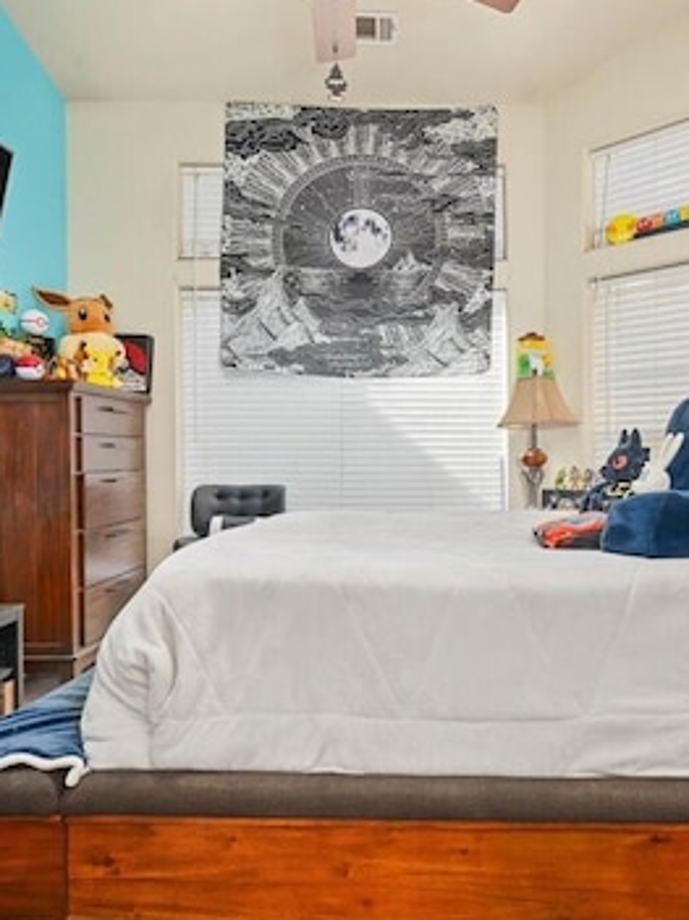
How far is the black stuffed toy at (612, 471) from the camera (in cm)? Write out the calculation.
Edge pixels: (637, 428), (589, 510)
Actual size ≈ 32.9 cm
Apparent size = √((637 − 589)² + (510 − 428)²) = 95 px
Focal length ≈ 900 px
Depth = focal length × actual size ÷ apparent size = 900 × 32.9 ÷ 95 = 311.7 cm
